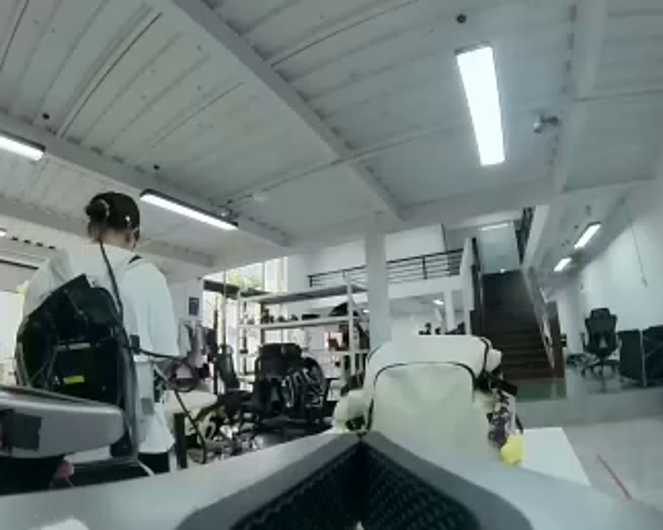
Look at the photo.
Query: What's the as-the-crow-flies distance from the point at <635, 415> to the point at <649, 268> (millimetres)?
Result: About 1899 mm apart.
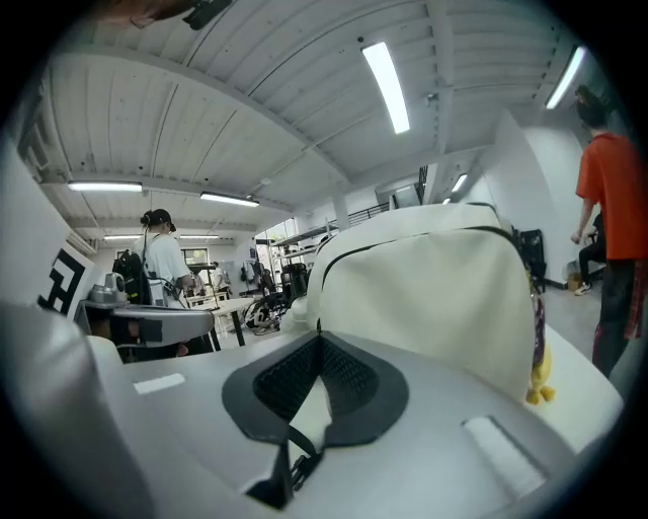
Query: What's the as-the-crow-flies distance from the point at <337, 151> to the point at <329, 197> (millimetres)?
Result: About 1265 mm apart.
